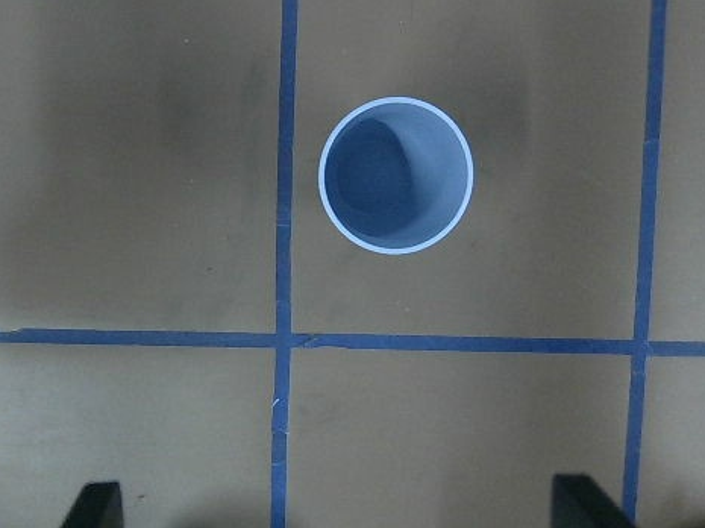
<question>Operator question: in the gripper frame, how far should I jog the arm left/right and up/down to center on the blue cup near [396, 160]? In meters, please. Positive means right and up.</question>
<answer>[0.062, 0.082]</answer>
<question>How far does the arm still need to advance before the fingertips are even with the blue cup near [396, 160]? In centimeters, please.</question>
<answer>30.1</answer>
